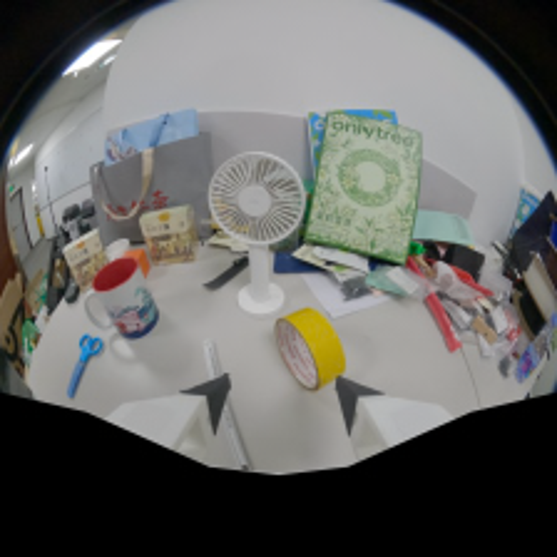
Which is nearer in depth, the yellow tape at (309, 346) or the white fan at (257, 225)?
yellow tape
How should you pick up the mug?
Grip it gently by its handle or rim and keep it upright in case there is something inside.
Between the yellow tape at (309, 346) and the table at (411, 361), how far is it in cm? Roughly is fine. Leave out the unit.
17
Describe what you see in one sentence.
A cluttered pale desk holds a white fan, a roll of yellow tape, a mug with a red interior, blue scissors, a green box, a grey bag and various small items, with two gripper fingers in the foreground.
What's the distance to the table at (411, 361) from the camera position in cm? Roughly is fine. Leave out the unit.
24
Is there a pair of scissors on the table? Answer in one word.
Yes
